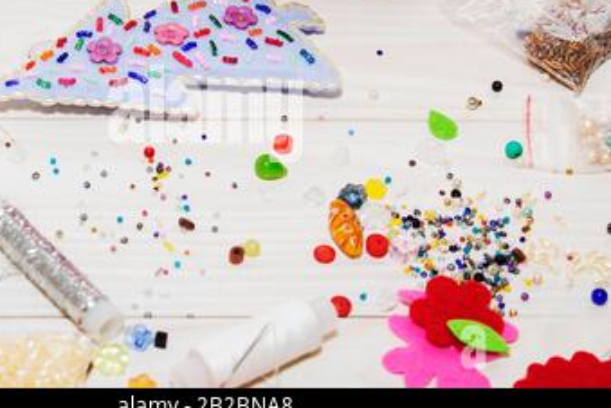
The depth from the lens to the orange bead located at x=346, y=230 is 563mm.
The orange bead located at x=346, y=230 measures 11mm across.
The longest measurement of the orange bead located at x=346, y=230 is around 22mm.
